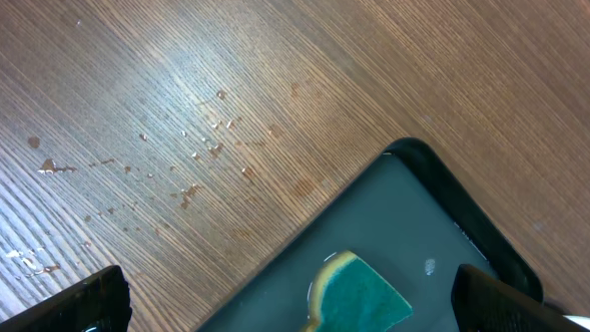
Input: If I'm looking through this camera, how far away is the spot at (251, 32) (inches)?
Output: Looks like 11.0 in.
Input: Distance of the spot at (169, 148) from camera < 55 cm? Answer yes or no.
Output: yes
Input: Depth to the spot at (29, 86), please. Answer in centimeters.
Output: Somewhere near 24.8 cm.
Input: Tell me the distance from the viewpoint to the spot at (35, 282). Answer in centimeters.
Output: 24.0 cm from the camera.
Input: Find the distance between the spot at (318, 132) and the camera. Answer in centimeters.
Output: 28.3 cm, roughly.
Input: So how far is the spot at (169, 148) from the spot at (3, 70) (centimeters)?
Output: About 13.8 cm.
